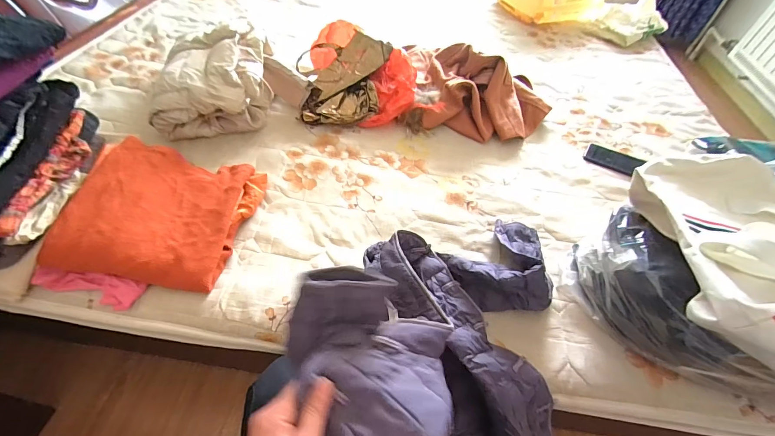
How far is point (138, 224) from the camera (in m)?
0.63
